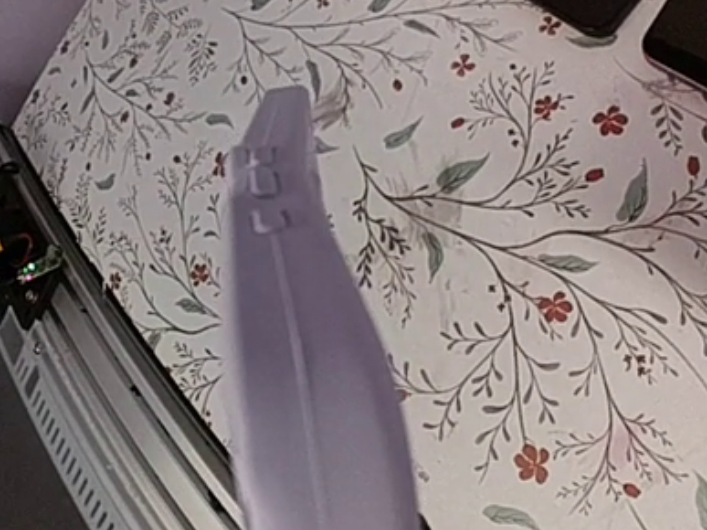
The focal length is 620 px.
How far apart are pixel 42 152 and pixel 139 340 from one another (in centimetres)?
26.8

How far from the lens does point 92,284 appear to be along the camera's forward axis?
470 mm

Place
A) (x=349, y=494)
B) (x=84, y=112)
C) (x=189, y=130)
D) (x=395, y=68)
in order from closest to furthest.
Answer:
1. (x=349, y=494)
2. (x=395, y=68)
3. (x=189, y=130)
4. (x=84, y=112)

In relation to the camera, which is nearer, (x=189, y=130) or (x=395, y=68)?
(x=395, y=68)

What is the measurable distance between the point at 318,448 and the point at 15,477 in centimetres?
54.1

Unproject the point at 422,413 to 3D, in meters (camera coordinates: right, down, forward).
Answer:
(0.035, 0.075, 0.306)

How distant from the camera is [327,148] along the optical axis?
1.222 ft

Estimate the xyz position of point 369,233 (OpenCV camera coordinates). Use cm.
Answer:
(0.9, -1.8, 34.5)

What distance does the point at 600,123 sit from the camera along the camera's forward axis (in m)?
0.29

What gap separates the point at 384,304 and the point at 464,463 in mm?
94

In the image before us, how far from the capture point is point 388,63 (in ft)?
1.19

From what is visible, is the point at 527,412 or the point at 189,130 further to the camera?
the point at 189,130

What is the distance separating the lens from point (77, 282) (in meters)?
0.48

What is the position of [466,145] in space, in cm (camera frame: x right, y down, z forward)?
(6.1, -6.3, 32.4)

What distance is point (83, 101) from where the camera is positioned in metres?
0.55

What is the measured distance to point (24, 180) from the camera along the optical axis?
1.850 feet

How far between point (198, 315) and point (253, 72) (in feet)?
0.57

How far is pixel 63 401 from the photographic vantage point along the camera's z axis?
0.46 metres

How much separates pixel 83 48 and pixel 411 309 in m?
0.47

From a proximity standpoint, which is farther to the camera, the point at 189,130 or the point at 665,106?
the point at 189,130

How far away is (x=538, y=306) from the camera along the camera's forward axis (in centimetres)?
28.7

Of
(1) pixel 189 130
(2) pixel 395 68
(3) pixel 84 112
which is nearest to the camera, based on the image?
(2) pixel 395 68

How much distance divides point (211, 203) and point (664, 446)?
0.32 meters
